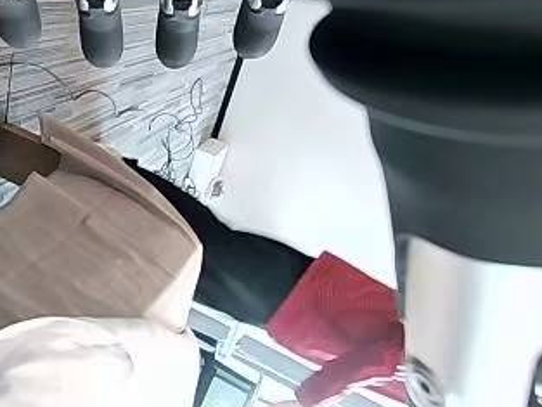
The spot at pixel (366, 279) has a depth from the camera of 54.1 inches.
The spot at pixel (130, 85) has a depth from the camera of 70.2 inches.
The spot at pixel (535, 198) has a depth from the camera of 3.7 inches.
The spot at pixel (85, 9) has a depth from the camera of 6.2 inches.
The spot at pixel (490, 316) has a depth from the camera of 4.7 inches.
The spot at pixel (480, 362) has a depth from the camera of 5.2 inches.
